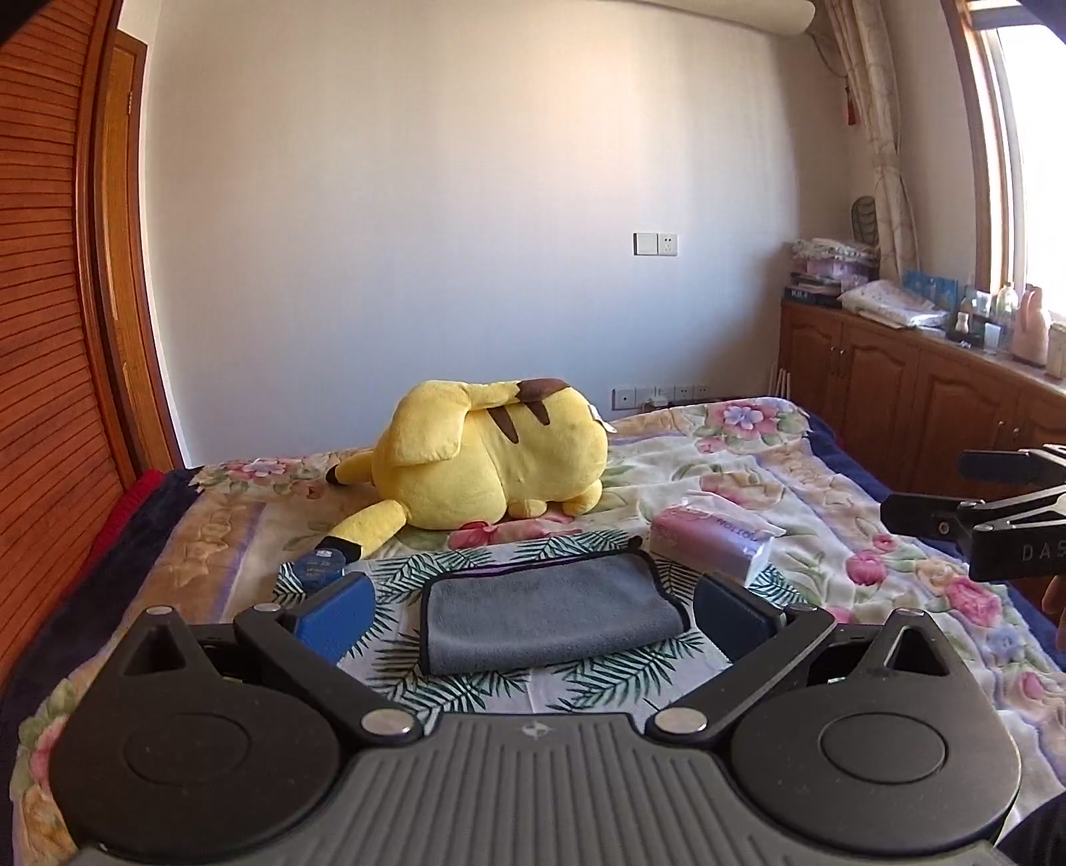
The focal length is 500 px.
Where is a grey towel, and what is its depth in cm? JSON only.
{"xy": [505, 617], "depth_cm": 54.6}
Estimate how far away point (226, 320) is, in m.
1.49
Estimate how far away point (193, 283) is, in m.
1.40
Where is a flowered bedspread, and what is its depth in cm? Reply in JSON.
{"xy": [257, 515], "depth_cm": 76.2}
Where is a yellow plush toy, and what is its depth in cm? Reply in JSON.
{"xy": [464, 452], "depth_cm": 74.2}
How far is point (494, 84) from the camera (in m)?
1.32
